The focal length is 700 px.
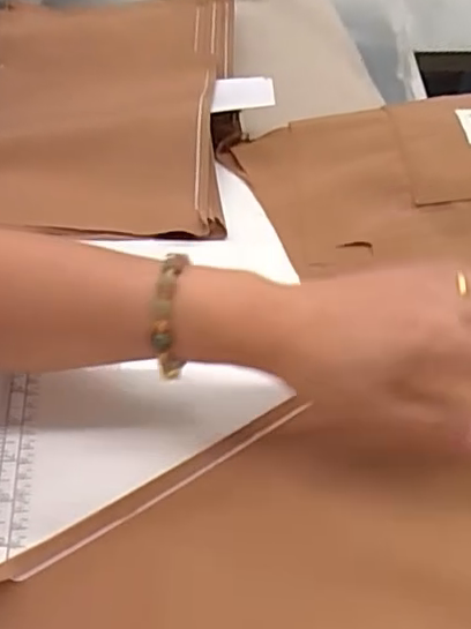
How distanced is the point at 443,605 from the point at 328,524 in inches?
2.45

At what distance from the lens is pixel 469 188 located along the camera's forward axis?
0.568 metres

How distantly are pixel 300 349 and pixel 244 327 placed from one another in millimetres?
30

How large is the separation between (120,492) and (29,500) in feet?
0.157

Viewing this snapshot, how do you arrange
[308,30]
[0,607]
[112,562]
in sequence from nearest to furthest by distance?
[0,607]
[112,562]
[308,30]

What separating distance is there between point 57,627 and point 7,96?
561 millimetres

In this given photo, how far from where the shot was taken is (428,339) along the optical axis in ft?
1.137

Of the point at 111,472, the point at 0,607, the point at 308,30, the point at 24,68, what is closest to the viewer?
the point at 0,607

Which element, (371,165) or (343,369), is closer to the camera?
(343,369)

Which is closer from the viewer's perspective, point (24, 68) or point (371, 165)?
point (371, 165)

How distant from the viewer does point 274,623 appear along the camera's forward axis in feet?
1.084

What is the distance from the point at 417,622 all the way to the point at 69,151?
1.497 feet

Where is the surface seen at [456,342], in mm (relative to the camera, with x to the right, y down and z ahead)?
(104, 12, 348)

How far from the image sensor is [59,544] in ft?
1.107

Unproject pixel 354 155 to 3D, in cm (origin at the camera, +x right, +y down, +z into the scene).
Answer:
(10.0, -13.7, 60.3)

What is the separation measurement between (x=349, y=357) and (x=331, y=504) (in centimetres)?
8.0

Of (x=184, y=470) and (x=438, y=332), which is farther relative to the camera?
(x=184, y=470)

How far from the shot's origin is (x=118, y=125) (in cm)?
62.7

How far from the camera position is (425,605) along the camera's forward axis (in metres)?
0.332

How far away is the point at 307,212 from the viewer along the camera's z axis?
561mm

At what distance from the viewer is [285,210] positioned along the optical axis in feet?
1.878

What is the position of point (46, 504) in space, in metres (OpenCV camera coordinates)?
(-0.099, 0.099, 0.358)

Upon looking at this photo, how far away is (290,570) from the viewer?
348 mm
